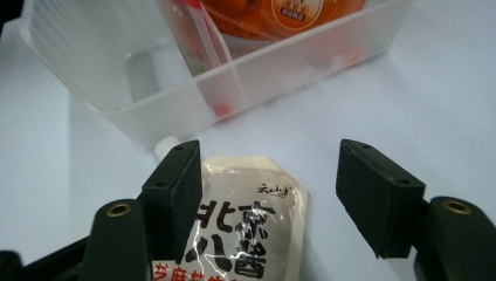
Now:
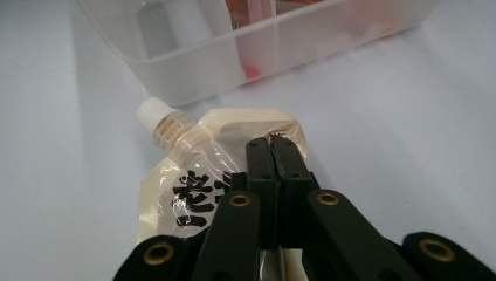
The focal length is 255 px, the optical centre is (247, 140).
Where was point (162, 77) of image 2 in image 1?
[134, 124]
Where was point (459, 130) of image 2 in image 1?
[428, 152]
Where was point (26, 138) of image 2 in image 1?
[20, 186]
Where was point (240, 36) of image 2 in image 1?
[200, 82]
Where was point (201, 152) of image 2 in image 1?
hidden
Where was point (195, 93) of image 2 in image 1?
[170, 134]
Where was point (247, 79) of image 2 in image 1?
[218, 117]
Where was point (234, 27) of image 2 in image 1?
[194, 74]
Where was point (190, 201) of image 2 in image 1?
hidden
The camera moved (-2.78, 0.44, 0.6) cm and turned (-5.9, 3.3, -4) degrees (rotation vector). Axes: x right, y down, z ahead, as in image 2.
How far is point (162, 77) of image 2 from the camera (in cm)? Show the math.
Same point in image 1: (134, 124)
Lens distortion: small
Without the rotation = (134, 124) rotated by (5.9, -3.3, 4) degrees = (117, 88)
Parallax in x = 117 − 162 = -45 px
Pixels from centre = 117 − 247 = -130 px
Depth = (focal length × move right − pixels from centre × move ahead) ÷ parallax = (255 × (-2.78) − (-130) × 0.6) ÷ (-45) = (-708.9 − (-78)) ÷ (-45) = -630.9 ÷ (-45) = 14.0 cm
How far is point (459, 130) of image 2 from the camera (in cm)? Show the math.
Same point in image 1: (428, 152)
Lens distortion: small
Without the rotation = (428, 152) rotated by (5.9, -3.3, 4) degrees = (406, 137)
Parallax in x = 406 − 459 = -53 px
Pixels from centre = 406 − 247 = 159 px
Depth = (focal length × move right − pixels from centre × move ahead) ÷ parallax = (255 × (-2.78) − 159 × 0.6) ÷ (-53) = (-708.9 − 95.4) ÷ (-53) = -804.3 ÷ (-53) = 15.2 cm
